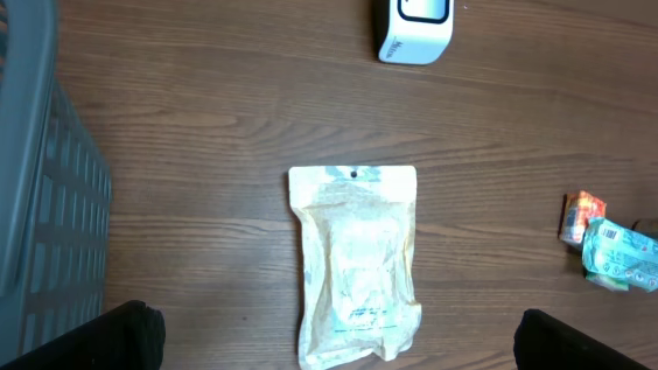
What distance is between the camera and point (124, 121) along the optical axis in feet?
1.395

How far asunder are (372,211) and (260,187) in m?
0.135

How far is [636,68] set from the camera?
0.651 m

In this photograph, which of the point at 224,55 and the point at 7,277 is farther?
the point at 224,55

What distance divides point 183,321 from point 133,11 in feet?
1.193

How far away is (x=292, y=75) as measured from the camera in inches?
19.17

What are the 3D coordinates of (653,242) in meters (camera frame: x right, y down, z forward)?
(0.453, 0.080, 0.514)

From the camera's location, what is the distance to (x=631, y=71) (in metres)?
0.646

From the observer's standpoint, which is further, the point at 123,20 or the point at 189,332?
the point at 123,20

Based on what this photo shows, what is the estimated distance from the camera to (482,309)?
1.613ft

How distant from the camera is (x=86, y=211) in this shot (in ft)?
0.929

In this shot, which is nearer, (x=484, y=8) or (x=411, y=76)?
(x=411, y=76)

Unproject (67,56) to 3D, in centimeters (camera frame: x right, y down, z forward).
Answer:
(-29.1, -14.3, 42.4)

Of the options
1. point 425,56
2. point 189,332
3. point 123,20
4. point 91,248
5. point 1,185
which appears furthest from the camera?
point 425,56

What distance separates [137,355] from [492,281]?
0.500 metres

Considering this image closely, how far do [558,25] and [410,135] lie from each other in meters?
0.355

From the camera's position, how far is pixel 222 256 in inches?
16.71

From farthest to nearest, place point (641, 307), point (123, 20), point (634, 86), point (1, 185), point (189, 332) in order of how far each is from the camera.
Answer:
point (634, 86), point (641, 307), point (123, 20), point (189, 332), point (1, 185)

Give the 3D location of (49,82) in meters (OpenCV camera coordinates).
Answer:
(-0.118, -0.043, 0.161)

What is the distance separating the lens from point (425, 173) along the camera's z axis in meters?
0.508

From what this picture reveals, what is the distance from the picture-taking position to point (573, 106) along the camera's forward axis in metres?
0.598

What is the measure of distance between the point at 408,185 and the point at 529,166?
0.716 ft

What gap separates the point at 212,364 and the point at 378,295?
193 millimetres
